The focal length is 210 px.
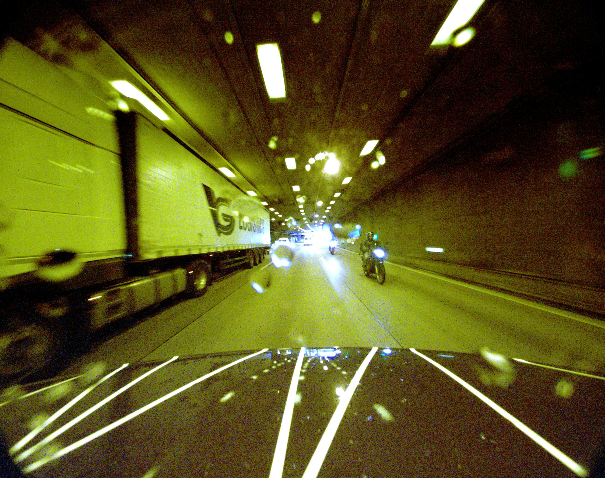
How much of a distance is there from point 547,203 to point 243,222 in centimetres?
1021

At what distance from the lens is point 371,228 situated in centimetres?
2088

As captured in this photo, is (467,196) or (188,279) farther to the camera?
(467,196)

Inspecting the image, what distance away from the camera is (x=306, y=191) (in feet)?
51.3

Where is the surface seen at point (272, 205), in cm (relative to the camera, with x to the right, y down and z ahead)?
(-311, -348, 2096)

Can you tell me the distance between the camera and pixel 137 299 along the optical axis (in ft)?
12.3

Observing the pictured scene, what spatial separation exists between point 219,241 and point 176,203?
2474 millimetres

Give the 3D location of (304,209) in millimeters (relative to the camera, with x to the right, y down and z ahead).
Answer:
(55, -3777, 24749)

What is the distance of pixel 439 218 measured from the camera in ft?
32.4

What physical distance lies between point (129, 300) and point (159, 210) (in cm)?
178

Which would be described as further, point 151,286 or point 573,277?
point 573,277

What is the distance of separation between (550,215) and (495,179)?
6.59ft

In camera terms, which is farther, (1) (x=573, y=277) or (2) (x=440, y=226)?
(2) (x=440, y=226)

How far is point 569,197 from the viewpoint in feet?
16.4

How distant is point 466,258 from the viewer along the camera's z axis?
8408 millimetres

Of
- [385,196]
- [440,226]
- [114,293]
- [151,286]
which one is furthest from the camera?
[385,196]

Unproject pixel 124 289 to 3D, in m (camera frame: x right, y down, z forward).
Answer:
(-3.16, 0.85, 3.76)

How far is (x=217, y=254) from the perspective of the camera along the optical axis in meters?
6.92

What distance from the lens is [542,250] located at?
5.61m

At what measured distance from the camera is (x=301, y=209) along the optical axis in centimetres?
2534

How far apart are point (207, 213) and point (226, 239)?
164 cm

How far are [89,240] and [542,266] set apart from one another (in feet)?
31.9

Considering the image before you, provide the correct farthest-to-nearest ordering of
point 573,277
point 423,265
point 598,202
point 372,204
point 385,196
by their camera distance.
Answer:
point 372,204 > point 385,196 > point 423,265 > point 573,277 > point 598,202
